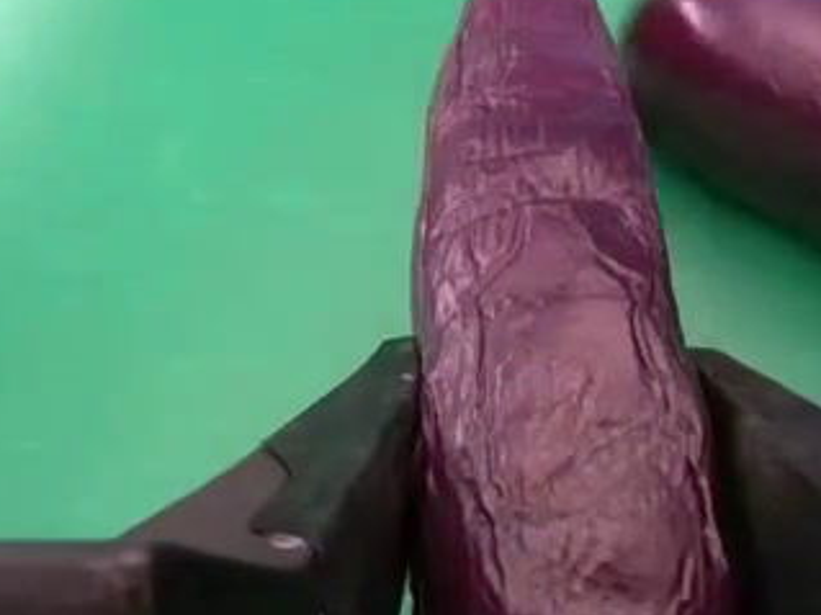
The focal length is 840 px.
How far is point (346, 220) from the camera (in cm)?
17.3
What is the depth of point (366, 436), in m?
0.08
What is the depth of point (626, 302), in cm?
8.9
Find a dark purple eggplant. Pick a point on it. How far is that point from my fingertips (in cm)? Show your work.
Where the fingertips would meet: at (538, 393), depth ~ 11.0 cm
Dark purple eggplant: at (570, 564), depth ~ 7.5 cm
Forward = object depth - fingertip depth = 7.5 - 11.0 = -3.5 cm
Right of the fingertips ~ 0.0 cm
Down from the fingertips ~ 1.0 cm
Distance = sqrt(forward**2 + right**2 + down**2) = sqrt((-3.5)**2 + 0.0**2 + 1.0**2) = 3.6 cm
